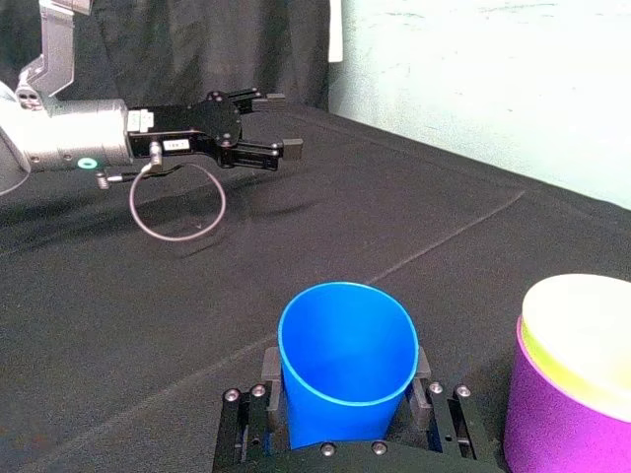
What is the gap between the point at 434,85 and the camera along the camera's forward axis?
2.821 feet

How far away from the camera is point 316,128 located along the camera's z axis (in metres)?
0.67

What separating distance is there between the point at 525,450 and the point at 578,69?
0.66 meters

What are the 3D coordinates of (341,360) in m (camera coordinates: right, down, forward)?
(0.011, 0.059, 0.194)

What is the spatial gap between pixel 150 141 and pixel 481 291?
302mm

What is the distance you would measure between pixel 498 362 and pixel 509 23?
2.213 feet

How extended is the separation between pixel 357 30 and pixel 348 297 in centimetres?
101.5

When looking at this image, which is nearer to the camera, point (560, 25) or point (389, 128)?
point (560, 25)

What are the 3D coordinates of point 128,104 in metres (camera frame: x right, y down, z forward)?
(-0.363, -0.263, 0.733)

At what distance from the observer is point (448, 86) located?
0.83m

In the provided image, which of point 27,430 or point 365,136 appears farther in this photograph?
point 365,136

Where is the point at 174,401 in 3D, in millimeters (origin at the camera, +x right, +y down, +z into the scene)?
(-89, 97, 235)

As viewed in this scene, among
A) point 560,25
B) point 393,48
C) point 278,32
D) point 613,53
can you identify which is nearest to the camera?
point 613,53

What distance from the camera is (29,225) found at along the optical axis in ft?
1.43

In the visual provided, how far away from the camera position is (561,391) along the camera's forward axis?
0.14 metres

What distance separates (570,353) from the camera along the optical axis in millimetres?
134

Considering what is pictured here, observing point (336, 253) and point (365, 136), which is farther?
point (365, 136)

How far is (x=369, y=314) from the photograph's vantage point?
0.592 ft

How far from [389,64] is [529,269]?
0.78 m

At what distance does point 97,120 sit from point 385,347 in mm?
293

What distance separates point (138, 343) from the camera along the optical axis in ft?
0.91

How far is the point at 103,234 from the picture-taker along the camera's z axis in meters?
0.41

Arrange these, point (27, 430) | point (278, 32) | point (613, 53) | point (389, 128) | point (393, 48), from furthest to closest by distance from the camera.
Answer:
point (389, 128) → point (393, 48) → point (278, 32) → point (613, 53) → point (27, 430)
